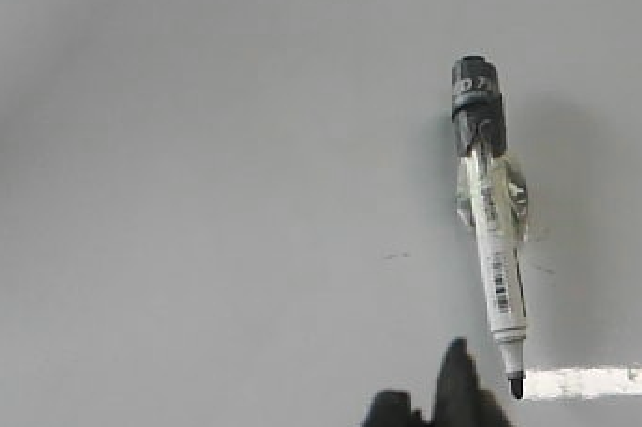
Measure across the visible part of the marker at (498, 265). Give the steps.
Real size ≈ 12.6 cm
Endpoints: (481, 57), (508, 378)
Size in pixels = √((508 − 481)² + (378 − 57)²) = 322 px
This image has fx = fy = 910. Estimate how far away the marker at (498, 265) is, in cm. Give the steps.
Distance from the camera = focal length × real size ÷ size in pixels = 910 × 12.6 ÷ 322 = 35.6 cm
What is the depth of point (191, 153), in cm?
38.8
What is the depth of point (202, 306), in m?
0.372
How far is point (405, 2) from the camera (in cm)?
40.2
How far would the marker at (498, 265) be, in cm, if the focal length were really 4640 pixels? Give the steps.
Distance from the camera = focal length × real size ÷ size in pixels = 4640 × 12.6 ÷ 322 = 181.6 cm
